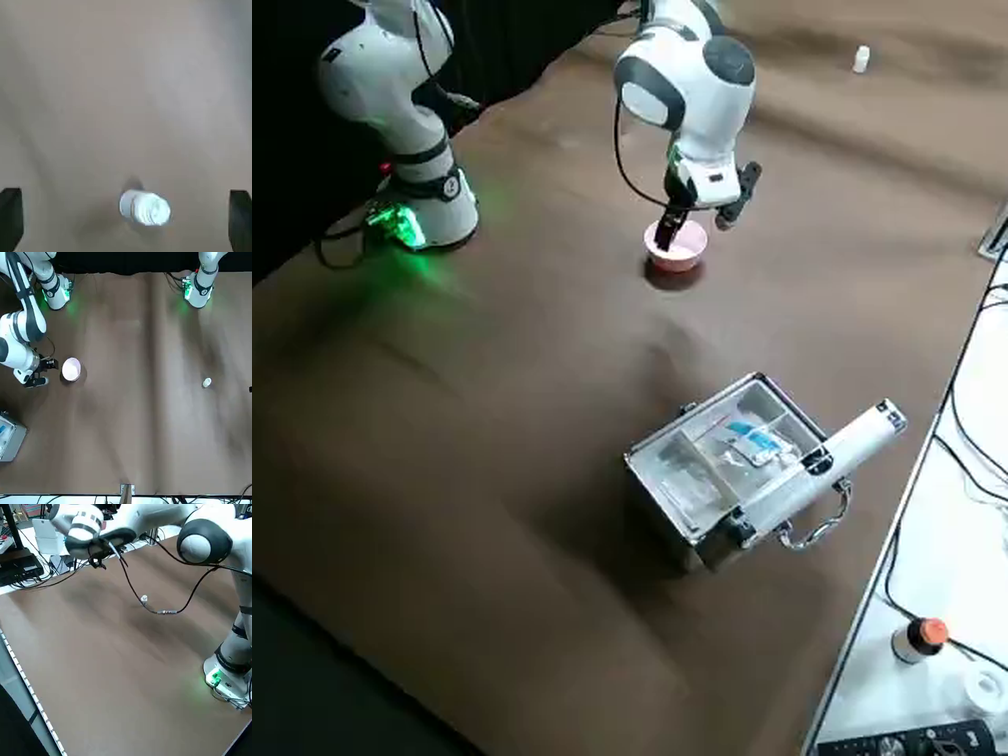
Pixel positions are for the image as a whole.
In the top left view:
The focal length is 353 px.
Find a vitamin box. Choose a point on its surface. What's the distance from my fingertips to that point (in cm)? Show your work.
Where the fingertips would meet: at (128, 196), depth ≈ 15.6 cm
Vitamin box: at (145, 208), depth ≈ 37.4 cm
Ahead = object depth - fingertip depth = 37.4 - 15.6 = 21.8 cm
Right of the fingertips ≈ 0.7 cm
Down from the fingertips ≈ 8.4 cm
Distance = √(ahead² + right² + down²) = √(21.8² + 0.7² + 8.4²) = 23.4 cm
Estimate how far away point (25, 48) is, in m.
0.360
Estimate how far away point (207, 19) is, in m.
0.548
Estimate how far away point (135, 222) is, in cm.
41.8
